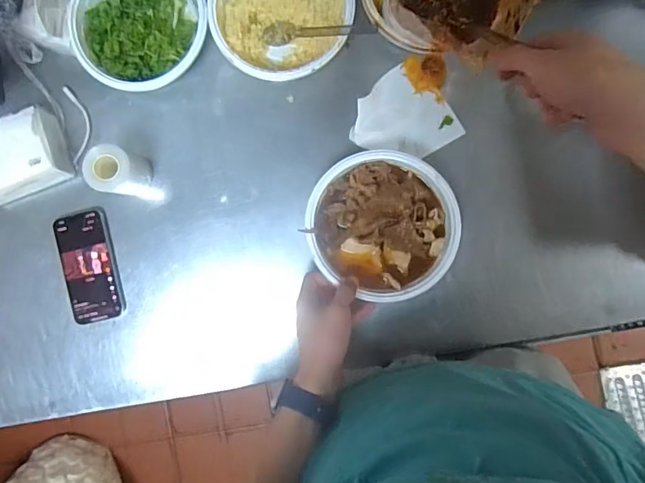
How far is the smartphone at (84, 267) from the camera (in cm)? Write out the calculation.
Edge pixels: (76, 212), (102, 321)
Actual span parallel to the image plane ≈ 14.7 cm
Apparent span = √((102 − 76)² + (321 − 212)²) = 112 px
Focal length ≈ 490 px
Distance from the camera = focal length × actual span / apparent span = 490 × 14.7 / 112 = 64.3 cm
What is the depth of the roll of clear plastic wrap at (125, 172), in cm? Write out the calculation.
Edge pixels: (81, 165), (153, 175)
Actual span parallel to the image plane ≈ 8.8 cm
Apparent span = √((153 − 81)² + (175 − 165)²) = 73 px
Distance from the camera = focal length × actual span / apparent span = 490 × 8.8 / 73 = 59.1 cm
